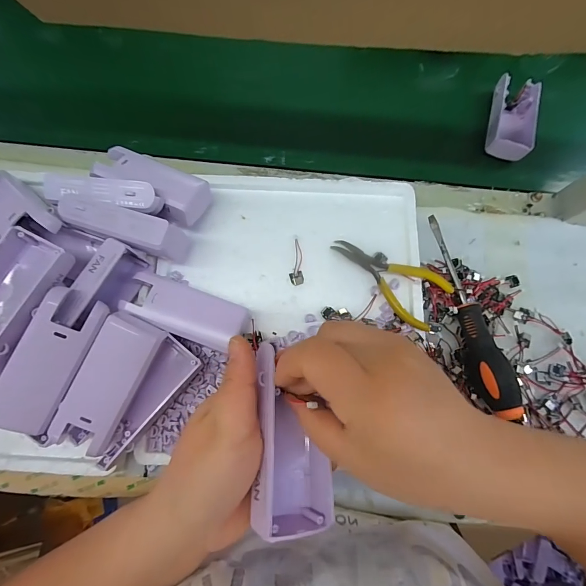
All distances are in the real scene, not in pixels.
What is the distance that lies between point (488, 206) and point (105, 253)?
394mm

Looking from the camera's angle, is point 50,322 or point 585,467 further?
point 50,322

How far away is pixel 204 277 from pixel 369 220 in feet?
0.582

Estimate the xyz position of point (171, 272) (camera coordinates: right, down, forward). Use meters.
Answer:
(-0.119, -0.020, 0.318)

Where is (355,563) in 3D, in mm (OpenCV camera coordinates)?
(35, 153, 184)

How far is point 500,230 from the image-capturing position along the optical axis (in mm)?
365

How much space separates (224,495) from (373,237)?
10.37 inches

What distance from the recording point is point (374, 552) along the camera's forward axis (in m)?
0.193

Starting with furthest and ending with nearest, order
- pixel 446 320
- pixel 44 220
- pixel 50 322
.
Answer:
pixel 446 320 > pixel 44 220 > pixel 50 322

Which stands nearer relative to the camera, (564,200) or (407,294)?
(407,294)

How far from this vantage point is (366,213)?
34.4cm

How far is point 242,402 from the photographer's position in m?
0.181

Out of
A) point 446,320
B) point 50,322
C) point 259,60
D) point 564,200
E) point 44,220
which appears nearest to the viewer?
point 50,322

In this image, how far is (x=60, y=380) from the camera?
0.243 meters

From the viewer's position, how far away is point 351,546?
0.659ft

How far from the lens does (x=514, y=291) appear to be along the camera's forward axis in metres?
0.339

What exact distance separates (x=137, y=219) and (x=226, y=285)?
0.315 feet

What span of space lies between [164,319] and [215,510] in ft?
0.513

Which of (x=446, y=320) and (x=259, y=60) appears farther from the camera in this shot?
(x=259, y=60)

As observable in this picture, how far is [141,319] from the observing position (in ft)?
0.867

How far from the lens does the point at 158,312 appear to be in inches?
10.92

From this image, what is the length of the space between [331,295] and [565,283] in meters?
0.253

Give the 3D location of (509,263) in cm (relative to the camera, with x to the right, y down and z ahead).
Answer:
(23.0, -3.1, 35.4)
